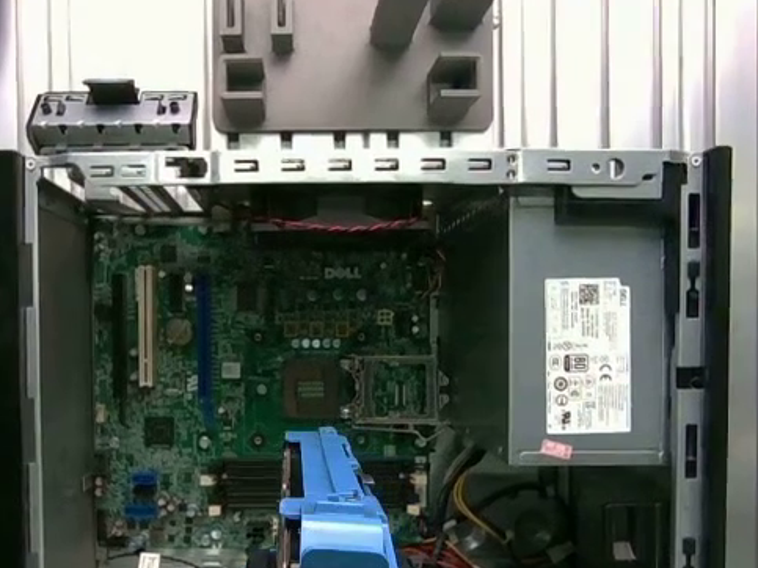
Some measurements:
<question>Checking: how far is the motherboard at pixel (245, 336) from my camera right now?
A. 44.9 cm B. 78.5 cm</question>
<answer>A. 44.9 cm</answer>
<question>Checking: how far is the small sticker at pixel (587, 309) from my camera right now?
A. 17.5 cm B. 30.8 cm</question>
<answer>B. 30.8 cm</answer>
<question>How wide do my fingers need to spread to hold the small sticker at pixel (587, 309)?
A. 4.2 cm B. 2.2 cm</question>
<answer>A. 4.2 cm</answer>
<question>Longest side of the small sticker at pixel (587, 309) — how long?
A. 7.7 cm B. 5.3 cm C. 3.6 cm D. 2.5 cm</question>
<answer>A. 7.7 cm</answer>
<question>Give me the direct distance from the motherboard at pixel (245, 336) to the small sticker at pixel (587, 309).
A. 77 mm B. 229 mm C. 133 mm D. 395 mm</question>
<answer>B. 229 mm</answer>
